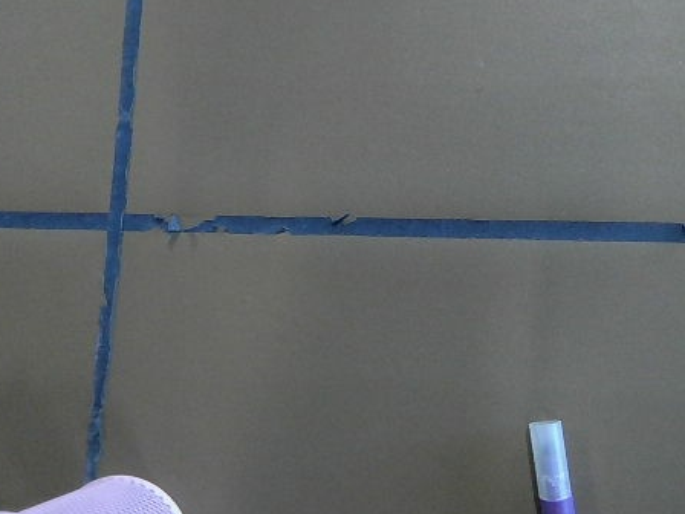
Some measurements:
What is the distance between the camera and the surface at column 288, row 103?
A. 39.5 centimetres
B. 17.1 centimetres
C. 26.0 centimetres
A.
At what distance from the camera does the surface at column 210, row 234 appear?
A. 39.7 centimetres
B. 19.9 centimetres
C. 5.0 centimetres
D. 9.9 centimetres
A.
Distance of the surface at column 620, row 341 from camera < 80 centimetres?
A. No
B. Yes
B.
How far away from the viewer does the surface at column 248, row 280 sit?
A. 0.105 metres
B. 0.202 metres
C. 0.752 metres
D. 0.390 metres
D.
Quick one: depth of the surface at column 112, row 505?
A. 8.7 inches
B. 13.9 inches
B.
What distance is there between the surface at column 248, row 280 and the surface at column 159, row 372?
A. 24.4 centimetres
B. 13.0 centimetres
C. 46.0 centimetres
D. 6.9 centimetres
D.
